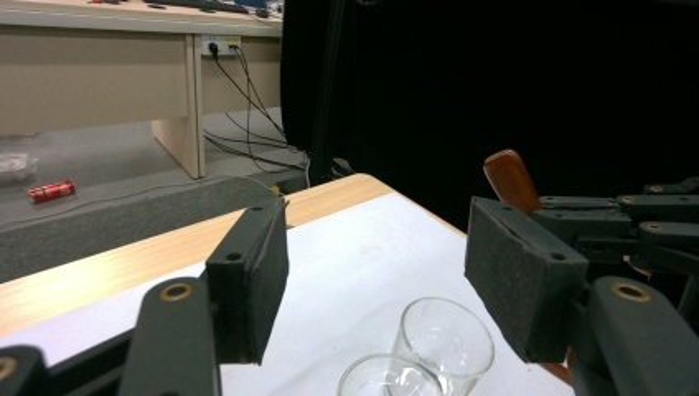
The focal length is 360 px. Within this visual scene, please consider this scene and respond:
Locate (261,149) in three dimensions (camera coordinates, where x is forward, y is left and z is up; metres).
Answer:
(2.177, 0.531, 0.300)

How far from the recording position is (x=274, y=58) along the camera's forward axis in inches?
66.19

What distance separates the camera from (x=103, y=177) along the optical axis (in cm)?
166.5

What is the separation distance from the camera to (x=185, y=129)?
1.70 meters

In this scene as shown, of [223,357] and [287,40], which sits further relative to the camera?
[287,40]

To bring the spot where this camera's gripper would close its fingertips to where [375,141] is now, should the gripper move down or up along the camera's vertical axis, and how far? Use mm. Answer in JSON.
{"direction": "up", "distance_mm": 251}

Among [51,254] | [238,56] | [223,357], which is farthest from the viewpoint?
[238,56]

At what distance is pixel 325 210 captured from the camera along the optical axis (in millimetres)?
576

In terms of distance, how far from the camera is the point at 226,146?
7.031ft

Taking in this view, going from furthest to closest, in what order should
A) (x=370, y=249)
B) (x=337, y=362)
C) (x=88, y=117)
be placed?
(x=88, y=117), (x=370, y=249), (x=337, y=362)

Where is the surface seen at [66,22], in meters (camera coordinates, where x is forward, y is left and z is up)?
(1.136, 0.903, 0.565)

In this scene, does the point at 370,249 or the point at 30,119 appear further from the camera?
the point at 30,119

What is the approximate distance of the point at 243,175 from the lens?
1885 mm

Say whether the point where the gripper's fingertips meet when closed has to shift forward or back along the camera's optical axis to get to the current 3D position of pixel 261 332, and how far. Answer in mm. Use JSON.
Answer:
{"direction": "back", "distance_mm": 36}

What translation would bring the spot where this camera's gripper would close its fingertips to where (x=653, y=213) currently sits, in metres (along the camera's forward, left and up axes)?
(0.066, -0.145, 0.000)

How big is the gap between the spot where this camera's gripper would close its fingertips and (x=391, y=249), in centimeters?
38.2

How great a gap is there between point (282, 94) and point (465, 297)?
4.591 feet

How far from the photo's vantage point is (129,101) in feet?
4.62

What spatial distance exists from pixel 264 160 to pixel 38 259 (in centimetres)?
110.5

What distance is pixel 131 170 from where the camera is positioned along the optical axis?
5.749 ft

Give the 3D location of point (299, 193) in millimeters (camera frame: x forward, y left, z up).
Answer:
(604, 83, 8)

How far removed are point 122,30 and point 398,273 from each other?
4.505 ft

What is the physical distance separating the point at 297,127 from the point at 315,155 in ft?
0.55

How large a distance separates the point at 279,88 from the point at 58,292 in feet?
5.13

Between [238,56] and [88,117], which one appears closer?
[88,117]

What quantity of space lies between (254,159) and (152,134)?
642mm

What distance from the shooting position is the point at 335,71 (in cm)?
142.8
